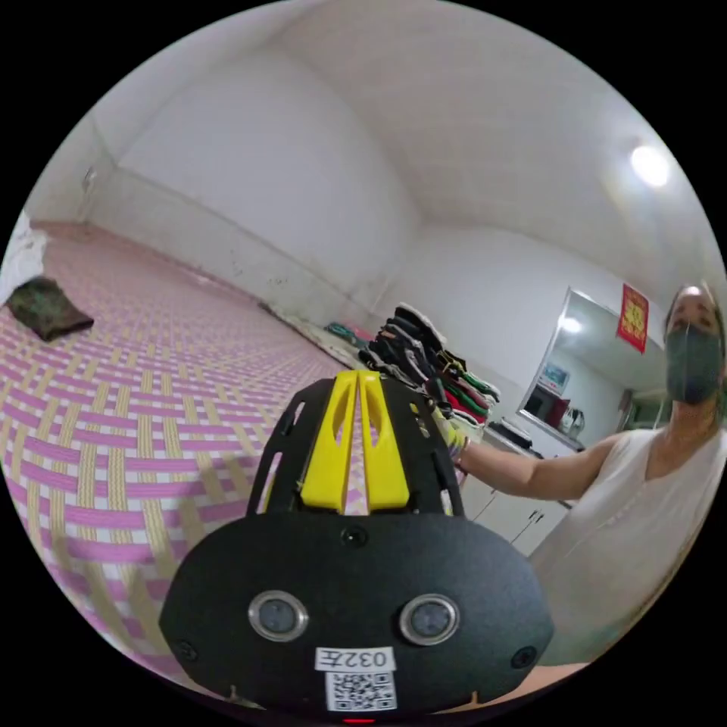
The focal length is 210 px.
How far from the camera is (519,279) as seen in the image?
2.090 m

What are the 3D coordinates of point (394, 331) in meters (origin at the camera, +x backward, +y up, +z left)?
(-1.404, 0.267, -0.189)

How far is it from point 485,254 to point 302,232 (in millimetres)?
2337

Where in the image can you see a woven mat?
(136, 424)

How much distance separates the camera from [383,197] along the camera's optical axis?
7.581ft

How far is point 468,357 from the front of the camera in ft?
7.798

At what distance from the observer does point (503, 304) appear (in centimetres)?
220.0

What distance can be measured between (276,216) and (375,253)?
56.86 inches

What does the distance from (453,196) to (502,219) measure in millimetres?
744

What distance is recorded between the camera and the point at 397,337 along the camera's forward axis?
136.3cm

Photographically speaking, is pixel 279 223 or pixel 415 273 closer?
pixel 279 223

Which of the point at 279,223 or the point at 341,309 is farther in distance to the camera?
the point at 341,309

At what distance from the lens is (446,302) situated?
2616 millimetres

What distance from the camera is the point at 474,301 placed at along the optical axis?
94.81 inches

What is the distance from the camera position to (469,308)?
7.993ft

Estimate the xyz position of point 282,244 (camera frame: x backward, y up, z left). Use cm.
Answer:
(-189.0, 132.0, 87.2)

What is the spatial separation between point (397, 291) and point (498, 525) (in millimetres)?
3163

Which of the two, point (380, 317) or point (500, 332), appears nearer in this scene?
point (500, 332)
